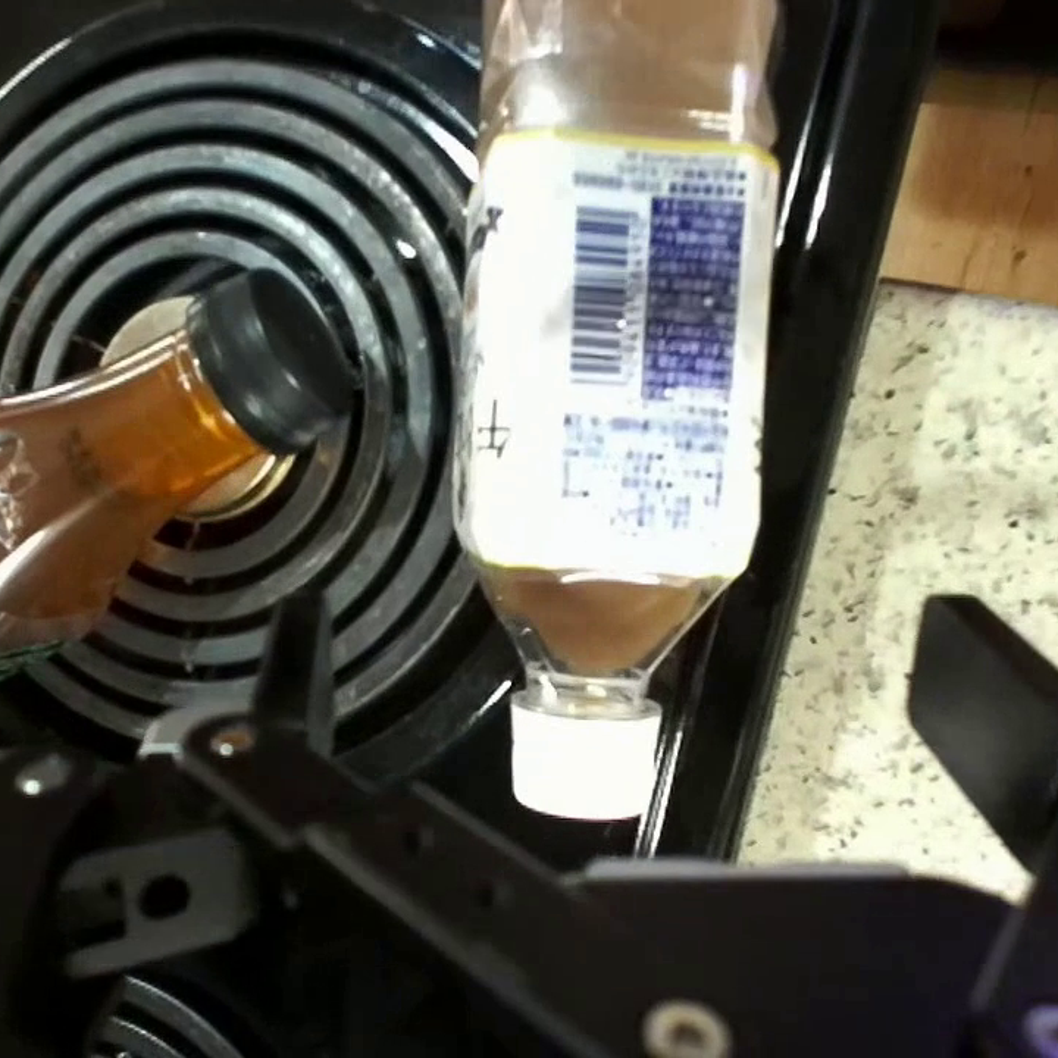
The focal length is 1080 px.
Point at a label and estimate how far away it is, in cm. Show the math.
Pixel: (620, 225)
Opposite edges: (601, 570), (627, 138)
Apparent size = √((627 - 601)² + (570 - 138)²) = 433 px
Actual size ≈ 8.3 cm
Distance from the camera = focal length × actual size / apparent size = 1080 × 8.3 / 433 = 20.7 cm
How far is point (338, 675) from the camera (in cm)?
28.3
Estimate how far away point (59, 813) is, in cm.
10.2
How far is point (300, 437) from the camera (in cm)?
23.7
